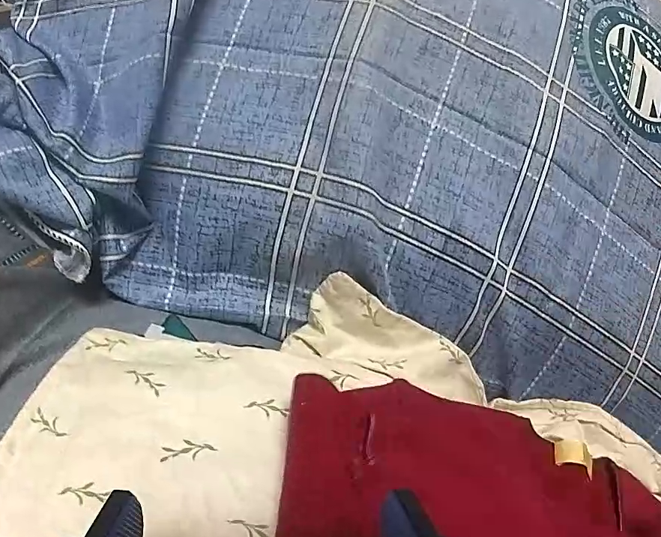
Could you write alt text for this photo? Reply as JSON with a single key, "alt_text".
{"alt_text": "A robot gripper's view of a dark red garment and a cream leaf-print cloth lying in front of a blue plaid fabric item."}

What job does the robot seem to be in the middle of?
Probably handling or sorting fabric items

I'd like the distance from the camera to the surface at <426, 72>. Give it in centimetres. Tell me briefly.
Approximately 29.9 cm.

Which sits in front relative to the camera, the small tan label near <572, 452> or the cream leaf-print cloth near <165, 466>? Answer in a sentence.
The cream leaf-print cloth is in front.

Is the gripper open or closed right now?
Open, with its fingers apart

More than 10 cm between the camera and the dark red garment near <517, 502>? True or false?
true

